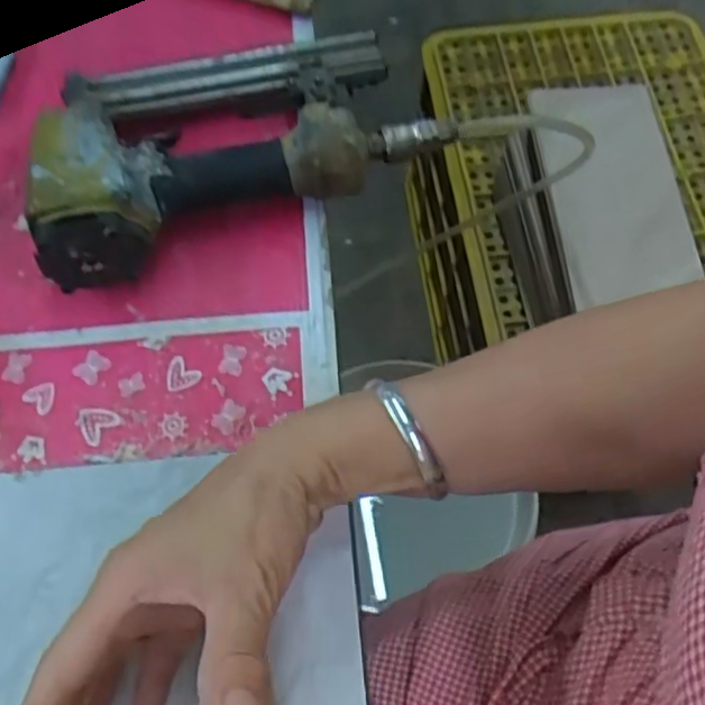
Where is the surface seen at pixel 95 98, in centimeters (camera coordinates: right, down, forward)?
(-16.2, -16.1, 46.3)

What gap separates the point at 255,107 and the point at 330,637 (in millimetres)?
330

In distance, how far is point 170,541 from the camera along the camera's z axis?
0.948 ft

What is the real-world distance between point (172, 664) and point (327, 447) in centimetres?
12.3

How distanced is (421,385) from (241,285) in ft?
0.556

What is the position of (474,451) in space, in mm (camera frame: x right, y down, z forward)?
(52, 43, 316)

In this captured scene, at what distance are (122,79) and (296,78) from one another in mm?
115

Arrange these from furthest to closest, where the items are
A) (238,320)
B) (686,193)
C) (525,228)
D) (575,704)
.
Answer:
(686,193)
(525,228)
(238,320)
(575,704)

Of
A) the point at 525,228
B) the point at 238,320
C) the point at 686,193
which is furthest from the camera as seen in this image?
the point at 686,193

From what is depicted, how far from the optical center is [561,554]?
1.434 feet

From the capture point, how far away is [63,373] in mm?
418

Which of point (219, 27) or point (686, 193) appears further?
point (686, 193)

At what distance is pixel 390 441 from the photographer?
312mm

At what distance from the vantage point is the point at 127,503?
1.218 ft

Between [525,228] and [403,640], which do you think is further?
[525,228]

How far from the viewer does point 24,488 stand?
1.241ft

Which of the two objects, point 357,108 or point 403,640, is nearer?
point 403,640

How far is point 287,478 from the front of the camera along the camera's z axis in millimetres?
302

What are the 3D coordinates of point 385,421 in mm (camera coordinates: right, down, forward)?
(14, 30, 315)

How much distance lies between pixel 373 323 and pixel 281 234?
72.9 centimetres

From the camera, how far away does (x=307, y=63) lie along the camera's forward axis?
48.7 centimetres

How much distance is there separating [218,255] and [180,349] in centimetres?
6.1

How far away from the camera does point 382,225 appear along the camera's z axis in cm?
125.5
